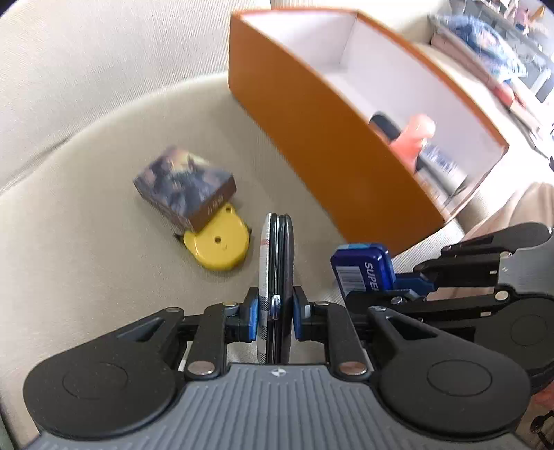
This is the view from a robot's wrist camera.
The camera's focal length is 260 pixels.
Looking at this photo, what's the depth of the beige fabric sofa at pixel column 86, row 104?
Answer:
290 millimeters
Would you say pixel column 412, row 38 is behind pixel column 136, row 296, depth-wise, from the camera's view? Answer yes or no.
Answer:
Yes
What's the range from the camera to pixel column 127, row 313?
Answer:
196 millimeters
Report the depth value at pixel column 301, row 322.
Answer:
100 millimeters
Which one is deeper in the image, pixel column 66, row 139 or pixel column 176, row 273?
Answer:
Pixel column 66, row 139
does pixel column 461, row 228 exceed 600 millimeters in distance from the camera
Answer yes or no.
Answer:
No
